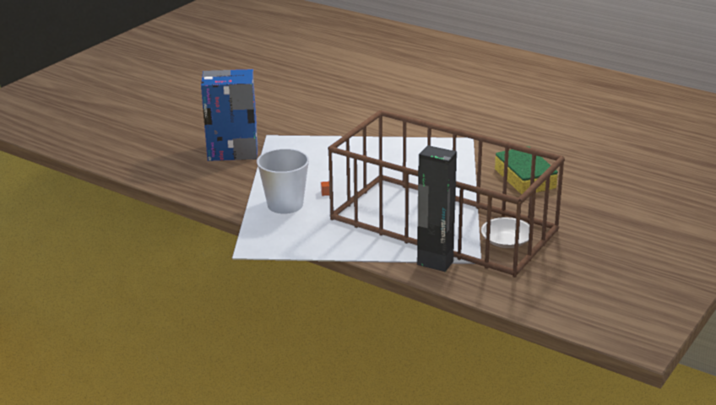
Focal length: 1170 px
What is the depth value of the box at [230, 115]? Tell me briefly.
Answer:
I'd estimate 7.1 ft.
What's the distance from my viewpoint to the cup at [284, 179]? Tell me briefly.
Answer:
Around 6.5 ft.
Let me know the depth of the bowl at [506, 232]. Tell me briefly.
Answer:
Roughly 6.4 ft from the viewpoint.
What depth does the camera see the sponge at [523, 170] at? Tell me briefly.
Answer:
It's roughly 6.9 ft from the lens.
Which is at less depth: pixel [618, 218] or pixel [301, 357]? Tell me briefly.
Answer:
Pixel [618, 218] is in front.
